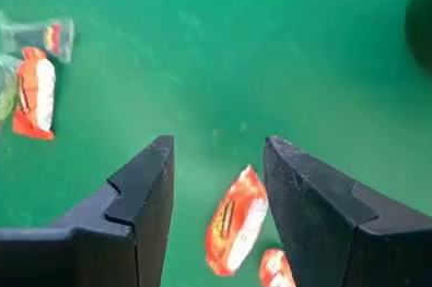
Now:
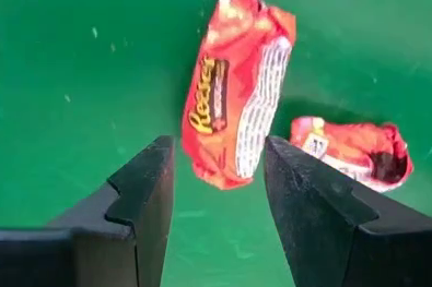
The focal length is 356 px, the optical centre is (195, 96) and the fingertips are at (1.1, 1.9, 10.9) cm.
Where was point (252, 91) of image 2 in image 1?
[243, 221]
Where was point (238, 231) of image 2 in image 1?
out of view
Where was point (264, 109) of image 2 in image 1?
[249, 234]
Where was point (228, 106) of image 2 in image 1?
[231, 226]
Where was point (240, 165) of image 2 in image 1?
[230, 261]
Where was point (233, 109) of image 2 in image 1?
[233, 228]
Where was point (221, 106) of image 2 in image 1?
[228, 224]
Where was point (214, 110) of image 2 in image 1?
[224, 225]
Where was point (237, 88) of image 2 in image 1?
[237, 218]
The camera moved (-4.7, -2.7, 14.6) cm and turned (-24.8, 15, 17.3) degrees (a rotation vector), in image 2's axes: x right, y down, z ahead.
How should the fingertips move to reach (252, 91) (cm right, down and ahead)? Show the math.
Match in image 1: (243, 221)
Lens distortion: small
With the camera's turn undone = (243, 221) rotated by (24.8, -15, -17.3) degrees = (160, 58)
Shift in x = 160 - 252 = -92 px
Pixels from centre = 160 - 195 = -35 px
Depth = (focal length × move right - pixels from centre × move ahead) / shift = (356 × (-4.7) - (-35) × 14.6) / (-92) = (-1673.2 - (-511)) / (-92) = -1162.2 / (-92) = 12.6 cm
Right of the camera = (x - centre x) × depth / focal length = (252 - 195) × 12.6 / 356 = 2.0 cm
Down from the camera = (y - centre y) × depth / focal length = (91 - 96) × 12.6 / 356 = -0.2 cm
From the fingertips = (right, down, depth) - fingertips = (2.0, -0.2, 12.6) - (1.1, 1.9, 10.9) = (0.9, -2.1, 1.7) cm
Is that point where the fingertips would close? no
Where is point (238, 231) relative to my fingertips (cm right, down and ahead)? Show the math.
Match in image 1: out of view, so can't triangulate
Depth by eye ≈ 18.2 cm
Right of the camera = (x - centre x) × depth / focal length = (238 - 195) × 18.2 / 356 = 2.2 cm
Down from the camera = (y - centre y) × depth / focal length = (231 - 96) × 18.2 / 356 = 6.9 cm
From the fingertips = (right, down, depth) - fingertips = (2.2, 6.9, 18.2) - (1.1, 1.9, 10.9) = (1.1, 5.0, 7.3) cm
Is that point where the fingertips would close? no
